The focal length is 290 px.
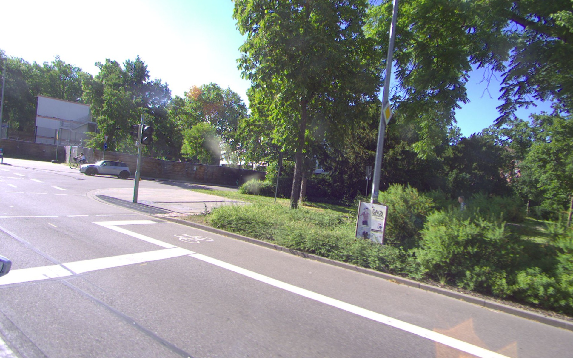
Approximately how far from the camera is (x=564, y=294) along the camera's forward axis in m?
4.78

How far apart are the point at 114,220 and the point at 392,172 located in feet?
61.3

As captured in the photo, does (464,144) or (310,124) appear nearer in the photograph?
(310,124)

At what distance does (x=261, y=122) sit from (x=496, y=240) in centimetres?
1530

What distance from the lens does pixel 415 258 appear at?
20.4 feet

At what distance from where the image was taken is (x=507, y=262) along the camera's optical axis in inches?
230

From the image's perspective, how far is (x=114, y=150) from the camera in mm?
33173

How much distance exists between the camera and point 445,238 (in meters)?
5.86

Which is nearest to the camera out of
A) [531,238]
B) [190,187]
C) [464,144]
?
[531,238]

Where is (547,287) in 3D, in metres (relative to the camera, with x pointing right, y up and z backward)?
(4.26, -1.58, -4.83)

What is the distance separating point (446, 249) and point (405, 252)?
0.89 meters

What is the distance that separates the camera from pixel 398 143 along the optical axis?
23.0m

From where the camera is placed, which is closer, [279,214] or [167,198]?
[279,214]

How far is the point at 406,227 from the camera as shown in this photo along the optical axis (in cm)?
762

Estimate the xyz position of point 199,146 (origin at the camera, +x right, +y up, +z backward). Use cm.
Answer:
(-1091, 476, -3629)

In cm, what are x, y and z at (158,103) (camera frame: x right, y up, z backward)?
(-2377, 1481, -5403)

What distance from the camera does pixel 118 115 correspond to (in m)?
30.9

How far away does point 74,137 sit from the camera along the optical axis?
44.6m

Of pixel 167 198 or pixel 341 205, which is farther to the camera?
pixel 341 205

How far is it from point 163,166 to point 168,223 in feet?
93.2

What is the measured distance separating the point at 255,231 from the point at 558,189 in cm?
3572

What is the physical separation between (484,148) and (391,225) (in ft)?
111

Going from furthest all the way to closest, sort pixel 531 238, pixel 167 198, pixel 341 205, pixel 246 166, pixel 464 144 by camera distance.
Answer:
pixel 246 166 → pixel 464 144 → pixel 341 205 → pixel 167 198 → pixel 531 238
